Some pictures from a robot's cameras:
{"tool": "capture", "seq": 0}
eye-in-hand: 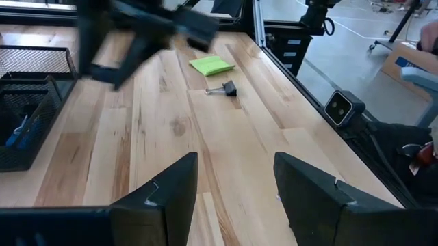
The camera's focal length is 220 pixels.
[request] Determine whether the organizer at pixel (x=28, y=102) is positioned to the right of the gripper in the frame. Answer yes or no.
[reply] no
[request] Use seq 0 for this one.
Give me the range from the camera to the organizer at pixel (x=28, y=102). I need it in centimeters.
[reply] The distance between the lens and the organizer at pixel (x=28, y=102) is 29.5 cm.
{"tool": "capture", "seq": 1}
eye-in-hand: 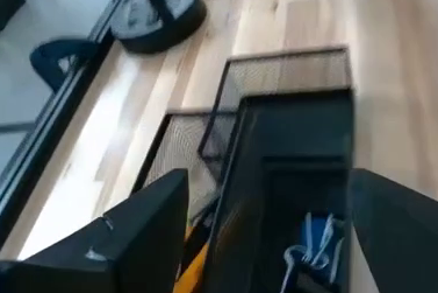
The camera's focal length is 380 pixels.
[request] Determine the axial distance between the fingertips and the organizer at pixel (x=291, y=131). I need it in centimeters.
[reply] For the fingertips to be even with the organizer at pixel (x=291, y=131), the arm must advance 20.7 cm.
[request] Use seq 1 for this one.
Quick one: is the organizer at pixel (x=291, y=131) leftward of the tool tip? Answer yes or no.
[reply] no
